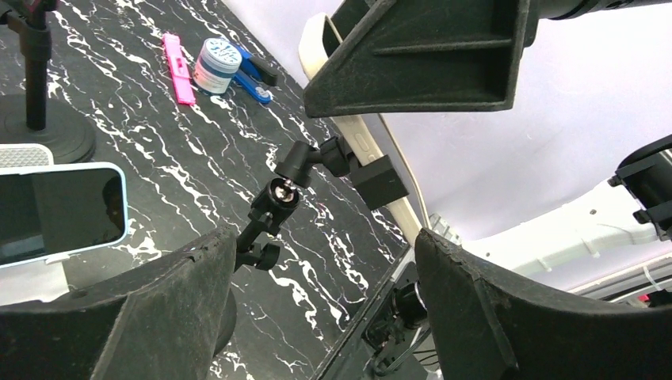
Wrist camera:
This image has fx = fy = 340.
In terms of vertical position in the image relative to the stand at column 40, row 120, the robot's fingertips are further down.
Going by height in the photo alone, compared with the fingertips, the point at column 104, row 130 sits higher.
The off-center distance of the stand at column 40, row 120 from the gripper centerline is 0.31 m to the left.
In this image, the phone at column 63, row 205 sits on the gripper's left.
